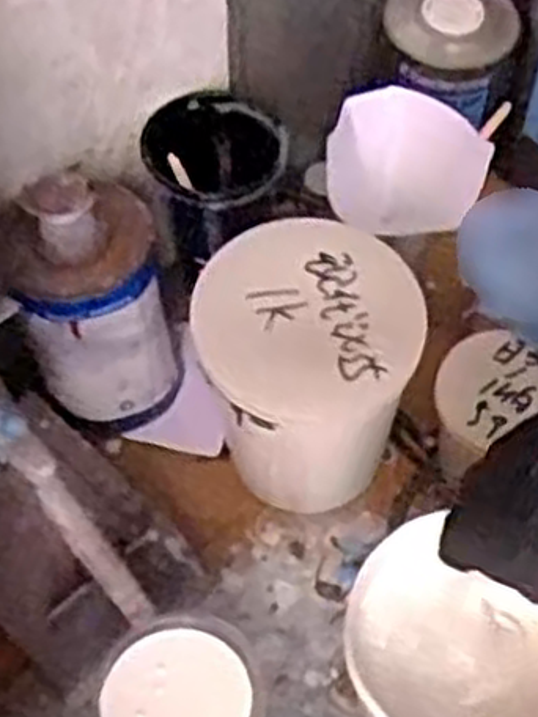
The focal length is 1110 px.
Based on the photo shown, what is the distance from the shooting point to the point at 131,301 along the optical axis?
0.735 meters

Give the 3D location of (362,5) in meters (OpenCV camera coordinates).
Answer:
(0.074, -0.275, 0.893)

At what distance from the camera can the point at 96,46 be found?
0.715m

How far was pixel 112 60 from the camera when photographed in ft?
2.401

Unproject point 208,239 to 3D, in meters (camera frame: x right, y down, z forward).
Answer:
(-0.042, -0.083, 0.796)

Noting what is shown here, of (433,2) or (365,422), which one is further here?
(433,2)

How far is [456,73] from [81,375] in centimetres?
35.7

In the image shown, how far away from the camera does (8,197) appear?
0.720 metres

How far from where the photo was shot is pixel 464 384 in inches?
28.54

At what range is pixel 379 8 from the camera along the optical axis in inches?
34.00

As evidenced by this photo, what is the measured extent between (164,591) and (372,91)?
384 mm

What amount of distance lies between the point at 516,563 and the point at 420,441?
311 millimetres

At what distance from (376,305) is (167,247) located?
0.721 ft

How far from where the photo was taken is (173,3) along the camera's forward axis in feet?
2.408

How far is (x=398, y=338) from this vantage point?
2.205 feet

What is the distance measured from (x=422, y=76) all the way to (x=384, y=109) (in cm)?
6.3

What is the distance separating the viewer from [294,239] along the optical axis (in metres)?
0.714

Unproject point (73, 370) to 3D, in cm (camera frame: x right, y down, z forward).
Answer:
(-13.4, 0.9, 78.2)

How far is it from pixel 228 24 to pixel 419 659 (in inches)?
17.67

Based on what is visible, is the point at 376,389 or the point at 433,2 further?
the point at 433,2

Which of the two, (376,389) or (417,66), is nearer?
(376,389)
